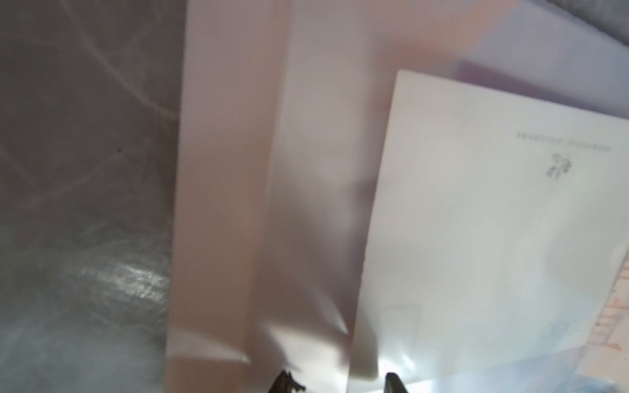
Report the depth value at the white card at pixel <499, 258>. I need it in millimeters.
103 millimeters.
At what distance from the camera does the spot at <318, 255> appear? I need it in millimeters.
98 millimeters.
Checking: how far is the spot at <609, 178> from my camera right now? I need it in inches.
4.1 inches.
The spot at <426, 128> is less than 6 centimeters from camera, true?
No.
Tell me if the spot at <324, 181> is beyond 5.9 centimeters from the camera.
Yes.
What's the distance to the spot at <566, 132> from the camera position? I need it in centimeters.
9.9 centimeters.
